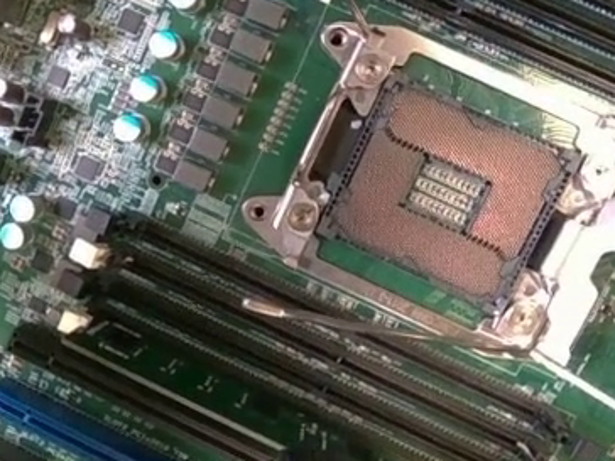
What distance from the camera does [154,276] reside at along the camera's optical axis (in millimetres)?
199

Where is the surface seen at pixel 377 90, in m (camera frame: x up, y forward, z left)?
(0.041, 0.194, -0.020)

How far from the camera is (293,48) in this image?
0.642 ft

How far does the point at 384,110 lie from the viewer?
0.194 metres

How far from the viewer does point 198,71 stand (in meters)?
0.197

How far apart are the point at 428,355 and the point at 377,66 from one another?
86mm

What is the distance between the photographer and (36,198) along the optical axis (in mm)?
199

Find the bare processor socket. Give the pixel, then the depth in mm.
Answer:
(443, 200), 200 mm

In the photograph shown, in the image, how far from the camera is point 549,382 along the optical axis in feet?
0.672

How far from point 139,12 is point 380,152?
84 mm

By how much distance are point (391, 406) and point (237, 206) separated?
7.7 cm

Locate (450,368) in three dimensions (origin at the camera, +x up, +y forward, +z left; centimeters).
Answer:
(-4.1, 20.0, -4.2)

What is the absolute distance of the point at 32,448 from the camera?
0.704 ft

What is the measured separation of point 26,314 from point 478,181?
0.147 metres

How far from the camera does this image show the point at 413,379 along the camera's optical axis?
0.206 metres
